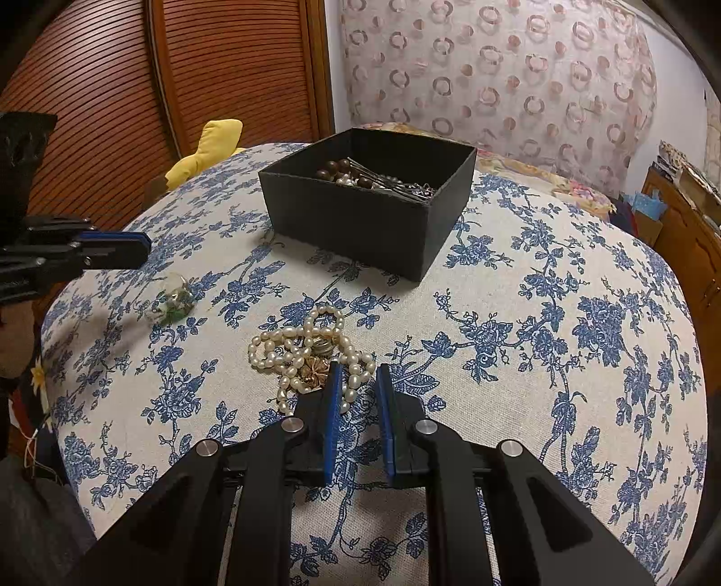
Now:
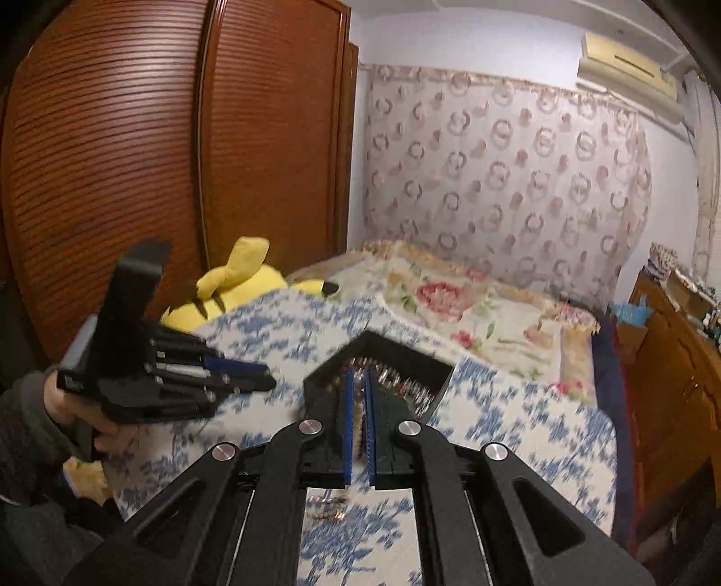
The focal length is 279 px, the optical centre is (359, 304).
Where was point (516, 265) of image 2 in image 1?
[519, 149]
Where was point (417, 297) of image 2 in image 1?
hidden
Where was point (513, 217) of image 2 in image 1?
[511, 102]
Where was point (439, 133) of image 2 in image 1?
[420, 22]
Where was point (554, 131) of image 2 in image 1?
[546, 19]
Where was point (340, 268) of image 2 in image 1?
hidden
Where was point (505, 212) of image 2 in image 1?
[502, 95]
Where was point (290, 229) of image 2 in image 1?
[269, 121]
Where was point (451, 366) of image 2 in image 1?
[472, 148]
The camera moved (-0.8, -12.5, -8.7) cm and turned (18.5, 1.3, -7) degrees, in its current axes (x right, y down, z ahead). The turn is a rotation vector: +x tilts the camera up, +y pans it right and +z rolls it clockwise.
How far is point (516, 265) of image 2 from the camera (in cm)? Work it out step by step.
Match in image 1: (519, 149)
Lens distortion: too large to triangulate
Depth by eye ≈ 183.8 cm
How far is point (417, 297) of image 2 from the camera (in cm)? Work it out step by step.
Match in image 1: hidden, so can't triangulate
Depth by eye ≈ 114.0 cm
